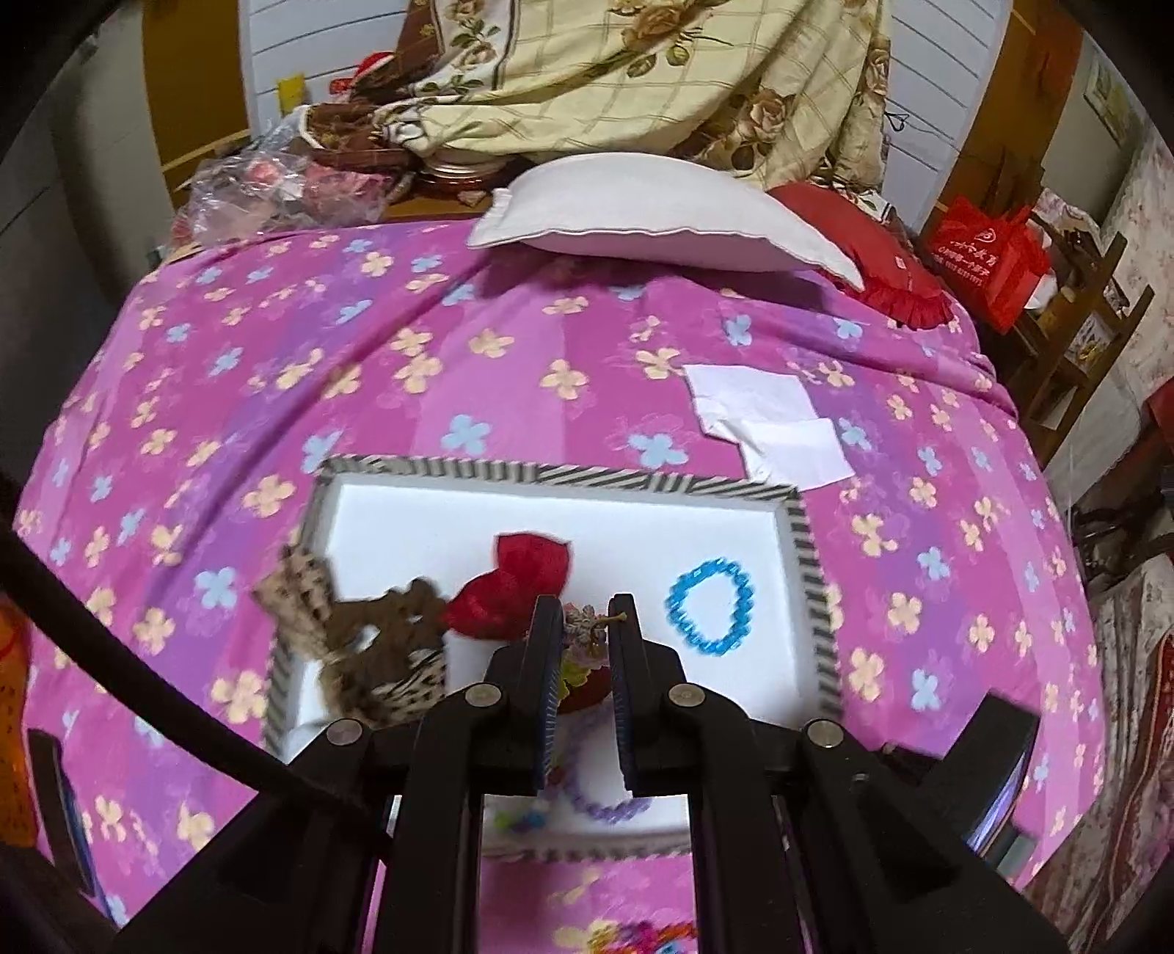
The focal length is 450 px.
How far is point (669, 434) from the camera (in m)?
0.36
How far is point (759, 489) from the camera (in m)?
0.30
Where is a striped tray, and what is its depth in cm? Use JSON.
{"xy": [389, 521], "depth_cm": 28.6}
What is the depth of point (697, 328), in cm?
42.2
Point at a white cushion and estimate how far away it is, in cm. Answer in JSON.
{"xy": [642, 207], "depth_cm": 36.5}
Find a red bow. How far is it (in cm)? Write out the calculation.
Pixel: (495, 604)
Edge pixels: (476, 638), (548, 538)
Size in pixels = √((548 − 476)² + (638 − 538)²) = 123 px
Real size ≈ 7.2 cm
Distance = focal length × real size / size in pixels = 450 × 7.2 / 123 = 26.3 cm
